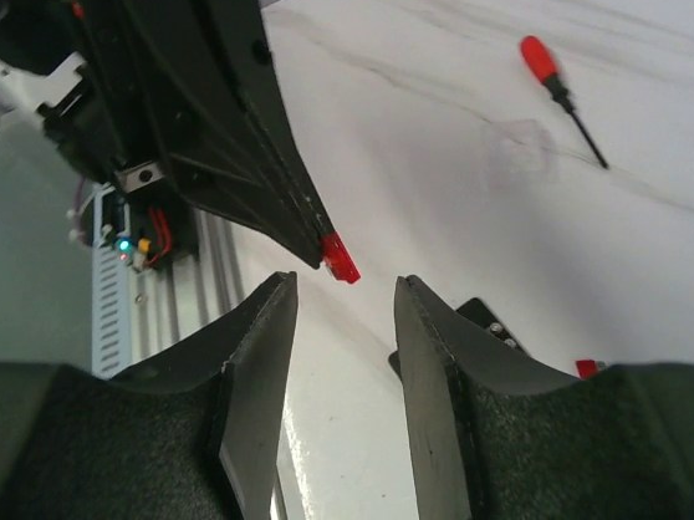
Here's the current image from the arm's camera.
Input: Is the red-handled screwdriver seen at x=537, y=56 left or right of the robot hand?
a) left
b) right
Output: b
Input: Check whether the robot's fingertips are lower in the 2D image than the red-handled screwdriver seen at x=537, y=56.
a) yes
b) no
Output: a
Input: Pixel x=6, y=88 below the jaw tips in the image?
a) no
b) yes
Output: a
